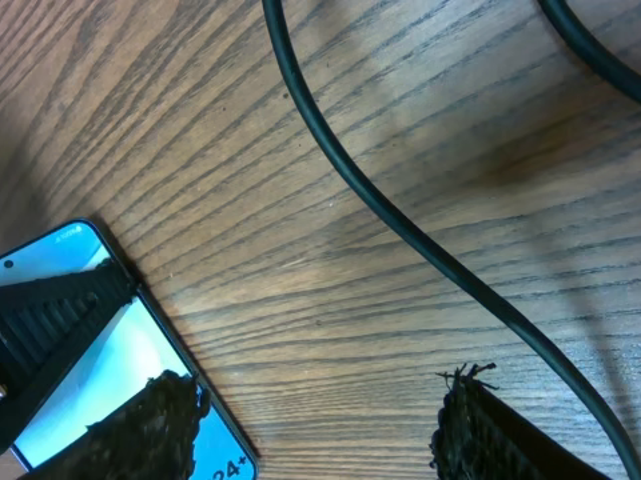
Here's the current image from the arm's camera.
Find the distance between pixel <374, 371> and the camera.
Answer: 0.172m
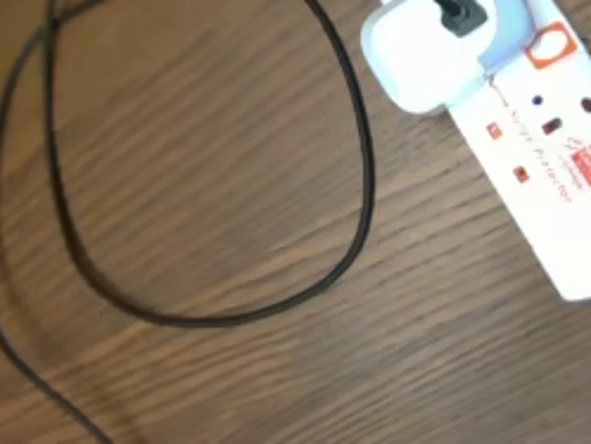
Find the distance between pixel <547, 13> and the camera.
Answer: 0.333m
